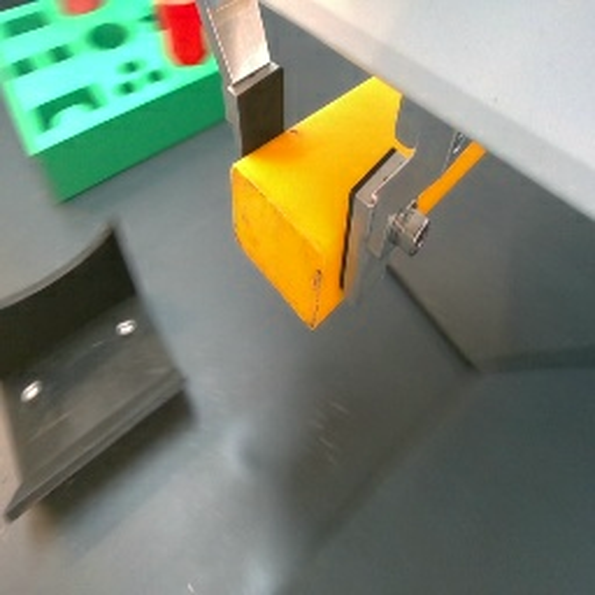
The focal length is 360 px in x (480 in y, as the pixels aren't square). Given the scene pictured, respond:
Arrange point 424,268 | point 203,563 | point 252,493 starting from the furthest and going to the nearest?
point 424,268 → point 252,493 → point 203,563

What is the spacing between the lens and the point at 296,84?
42.2cm

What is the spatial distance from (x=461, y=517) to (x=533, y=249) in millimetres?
184

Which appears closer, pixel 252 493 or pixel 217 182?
pixel 252 493

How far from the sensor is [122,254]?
0.292m

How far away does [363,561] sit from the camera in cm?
22.0

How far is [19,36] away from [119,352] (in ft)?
1.114

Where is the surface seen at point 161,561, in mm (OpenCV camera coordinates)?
(-87, 133, 241)

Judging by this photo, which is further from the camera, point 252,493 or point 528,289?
point 528,289

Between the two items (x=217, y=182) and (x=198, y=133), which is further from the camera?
(x=198, y=133)

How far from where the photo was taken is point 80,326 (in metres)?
0.303

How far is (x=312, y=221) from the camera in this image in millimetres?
126

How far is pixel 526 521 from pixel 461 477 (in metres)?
0.038

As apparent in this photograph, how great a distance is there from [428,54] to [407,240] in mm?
50

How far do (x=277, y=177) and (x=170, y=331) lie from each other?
0.700ft

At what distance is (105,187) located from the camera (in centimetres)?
39.1

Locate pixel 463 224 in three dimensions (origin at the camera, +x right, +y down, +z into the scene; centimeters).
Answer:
(15.1, -4.8, 31.5)

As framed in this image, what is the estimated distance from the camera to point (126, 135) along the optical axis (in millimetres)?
383

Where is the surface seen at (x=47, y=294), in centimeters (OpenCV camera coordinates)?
(-18.1, -0.2, 26.8)

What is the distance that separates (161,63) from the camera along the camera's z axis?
1.344ft

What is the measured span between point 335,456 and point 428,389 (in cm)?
9.2

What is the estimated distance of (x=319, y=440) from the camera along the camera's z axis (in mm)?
281

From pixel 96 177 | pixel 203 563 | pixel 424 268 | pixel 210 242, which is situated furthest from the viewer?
pixel 96 177
